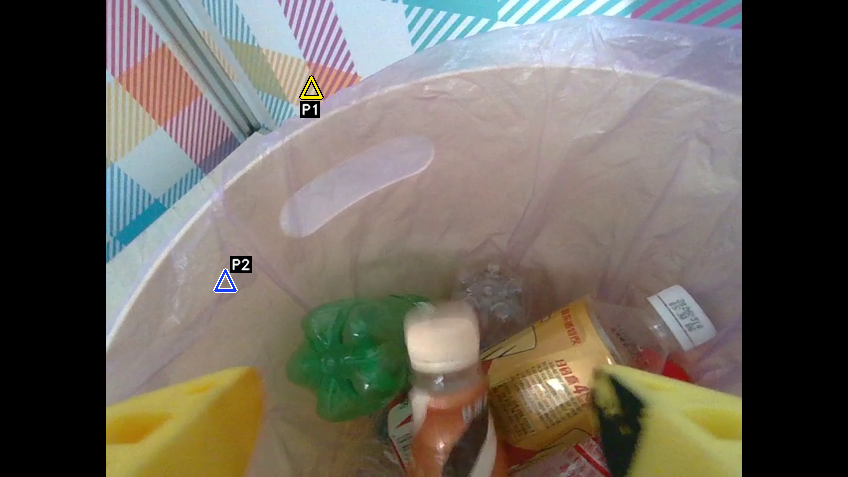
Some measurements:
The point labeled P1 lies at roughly 0.502 m from the camera.
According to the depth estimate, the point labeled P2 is 0.170 m from the camera.
